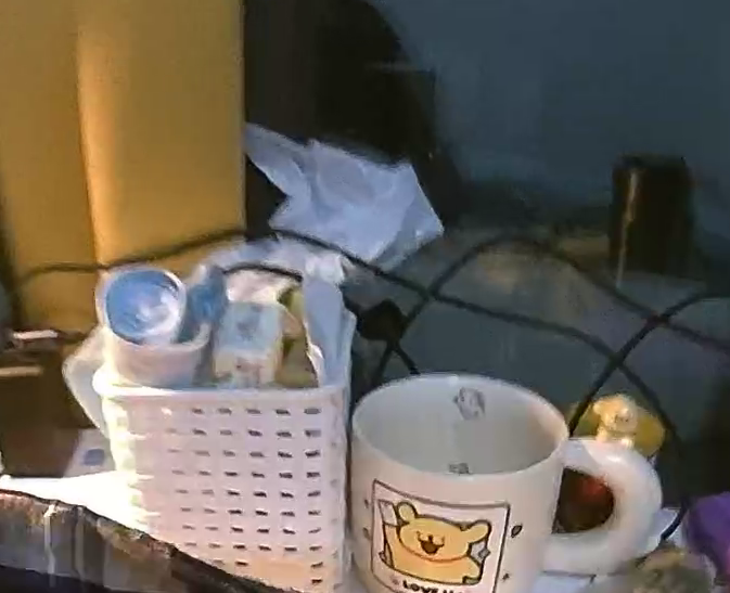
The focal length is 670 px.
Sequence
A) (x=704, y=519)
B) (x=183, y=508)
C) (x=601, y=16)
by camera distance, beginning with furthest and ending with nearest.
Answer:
(x=601, y=16)
(x=704, y=519)
(x=183, y=508)

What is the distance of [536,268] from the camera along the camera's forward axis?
0.347m

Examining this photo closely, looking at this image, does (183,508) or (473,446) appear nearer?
(183,508)

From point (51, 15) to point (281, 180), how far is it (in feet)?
0.463

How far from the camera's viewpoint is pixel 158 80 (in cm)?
27.1

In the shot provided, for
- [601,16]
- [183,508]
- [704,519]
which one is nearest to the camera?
[183,508]

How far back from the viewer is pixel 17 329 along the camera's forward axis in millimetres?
327

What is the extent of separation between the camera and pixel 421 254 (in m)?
0.338

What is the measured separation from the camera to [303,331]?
0.824 ft

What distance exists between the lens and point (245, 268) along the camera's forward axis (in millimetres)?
307

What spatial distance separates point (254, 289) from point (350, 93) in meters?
0.124

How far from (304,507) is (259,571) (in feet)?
0.130

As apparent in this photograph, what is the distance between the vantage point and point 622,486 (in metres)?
0.273

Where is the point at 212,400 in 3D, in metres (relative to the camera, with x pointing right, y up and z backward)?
(-0.055, -0.037, -0.236)

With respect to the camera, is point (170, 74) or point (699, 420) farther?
point (699, 420)

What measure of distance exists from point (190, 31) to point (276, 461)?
0.182m

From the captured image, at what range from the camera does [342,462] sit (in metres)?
0.257

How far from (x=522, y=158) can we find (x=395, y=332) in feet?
0.402

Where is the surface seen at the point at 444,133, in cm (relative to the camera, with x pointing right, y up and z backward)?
(4.2, 8.9, -35.4)

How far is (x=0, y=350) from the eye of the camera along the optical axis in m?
0.323

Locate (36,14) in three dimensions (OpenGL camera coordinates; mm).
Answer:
(-150, 142, -271)

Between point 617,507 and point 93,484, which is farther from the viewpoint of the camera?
point 93,484

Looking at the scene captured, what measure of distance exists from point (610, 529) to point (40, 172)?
12.82 inches
